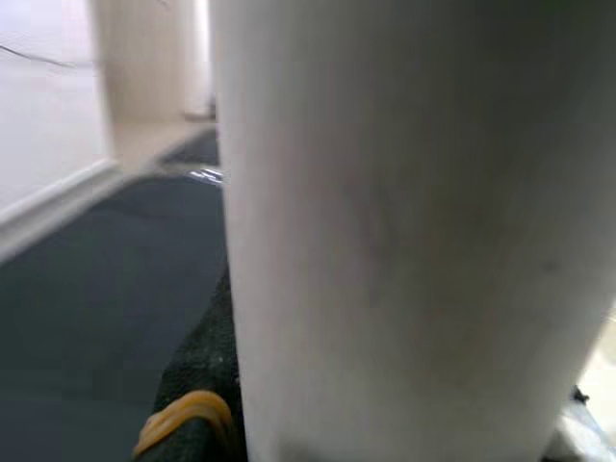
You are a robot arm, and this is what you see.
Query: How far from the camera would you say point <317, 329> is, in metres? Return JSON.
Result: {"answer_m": 0.056}
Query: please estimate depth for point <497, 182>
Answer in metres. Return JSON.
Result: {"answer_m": 0.045}
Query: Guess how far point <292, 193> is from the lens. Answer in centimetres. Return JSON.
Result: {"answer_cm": 5.0}
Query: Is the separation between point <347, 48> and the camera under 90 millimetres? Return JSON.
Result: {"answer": true}
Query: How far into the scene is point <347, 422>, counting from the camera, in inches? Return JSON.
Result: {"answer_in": 2.4}
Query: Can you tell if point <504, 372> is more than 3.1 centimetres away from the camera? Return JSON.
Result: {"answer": true}
